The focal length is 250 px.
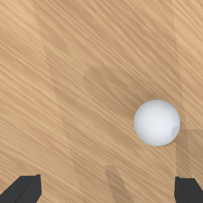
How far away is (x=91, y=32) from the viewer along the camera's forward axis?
0.213 metres

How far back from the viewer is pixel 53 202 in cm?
29.5

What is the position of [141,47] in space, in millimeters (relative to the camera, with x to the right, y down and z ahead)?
(34, -47, 214)

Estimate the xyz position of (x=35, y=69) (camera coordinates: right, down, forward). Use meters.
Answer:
(-0.058, -0.028, 0.231)

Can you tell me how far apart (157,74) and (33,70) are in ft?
0.363

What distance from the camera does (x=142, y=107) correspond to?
0.696ft

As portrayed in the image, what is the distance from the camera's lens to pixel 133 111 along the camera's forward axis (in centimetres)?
24.0

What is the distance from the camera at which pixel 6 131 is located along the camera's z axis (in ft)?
0.851

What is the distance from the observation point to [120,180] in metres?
0.275

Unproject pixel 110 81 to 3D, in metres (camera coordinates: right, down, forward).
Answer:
(0.009, -0.018, 0.229)

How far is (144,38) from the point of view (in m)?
0.211

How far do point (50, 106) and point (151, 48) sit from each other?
108 millimetres

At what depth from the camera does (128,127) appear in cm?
24.7

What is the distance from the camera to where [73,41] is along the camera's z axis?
21.7 cm
